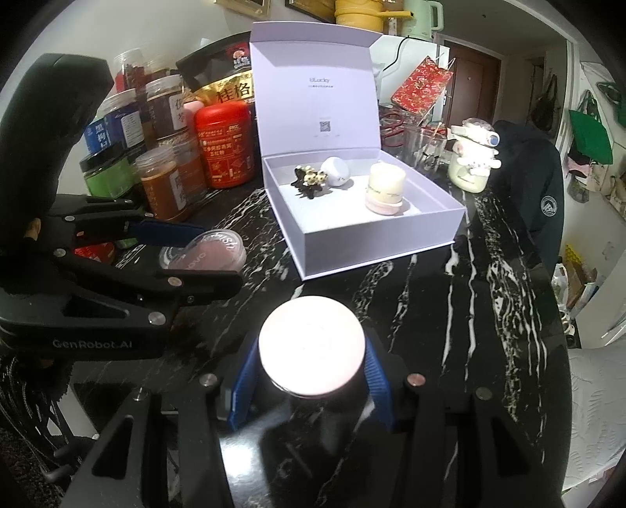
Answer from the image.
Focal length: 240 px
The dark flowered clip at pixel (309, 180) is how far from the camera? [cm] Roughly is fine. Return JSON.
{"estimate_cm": 34}
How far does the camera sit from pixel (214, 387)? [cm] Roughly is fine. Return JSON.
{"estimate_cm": 7}
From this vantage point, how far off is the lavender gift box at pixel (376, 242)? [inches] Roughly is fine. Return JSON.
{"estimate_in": 10}
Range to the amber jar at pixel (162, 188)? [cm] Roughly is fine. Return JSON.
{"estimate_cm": 28}
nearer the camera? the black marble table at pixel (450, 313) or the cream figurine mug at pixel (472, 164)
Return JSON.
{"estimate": "black marble table"}
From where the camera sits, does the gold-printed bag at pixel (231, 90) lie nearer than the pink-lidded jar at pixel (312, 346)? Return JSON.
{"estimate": false}
